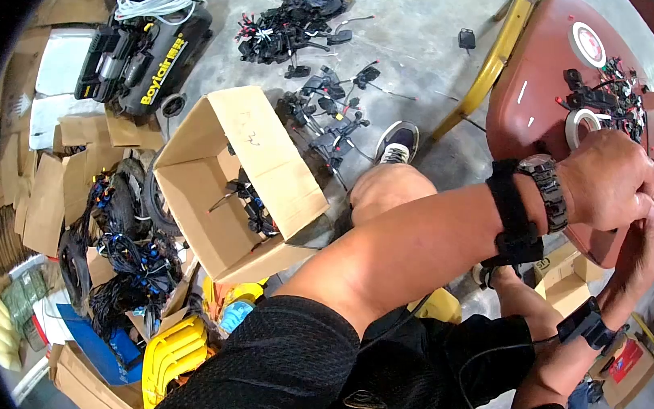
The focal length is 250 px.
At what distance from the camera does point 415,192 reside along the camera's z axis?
248 mm

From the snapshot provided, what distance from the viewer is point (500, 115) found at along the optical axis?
0.234 metres

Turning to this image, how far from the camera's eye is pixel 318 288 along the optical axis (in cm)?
18.4

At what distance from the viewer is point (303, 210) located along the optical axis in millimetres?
566

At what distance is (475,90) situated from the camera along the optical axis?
294mm

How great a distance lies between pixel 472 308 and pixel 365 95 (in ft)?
2.680

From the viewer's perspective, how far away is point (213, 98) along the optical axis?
508 millimetres

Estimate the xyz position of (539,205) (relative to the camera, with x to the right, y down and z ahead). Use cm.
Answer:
(15.3, -0.3, 13.1)

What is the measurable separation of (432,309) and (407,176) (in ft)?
1.142

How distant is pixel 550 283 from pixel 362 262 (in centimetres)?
90.4

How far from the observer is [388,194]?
25.8cm

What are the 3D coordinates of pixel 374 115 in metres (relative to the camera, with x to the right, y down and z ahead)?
(0.135, -0.265, 0.691)

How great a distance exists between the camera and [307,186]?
0.593m

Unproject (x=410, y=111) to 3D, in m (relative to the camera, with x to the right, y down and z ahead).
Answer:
(0.238, -0.278, 0.665)

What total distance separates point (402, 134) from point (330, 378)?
2.005 feet

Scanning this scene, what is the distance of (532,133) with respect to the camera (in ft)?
0.672

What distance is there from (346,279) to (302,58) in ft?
2.460
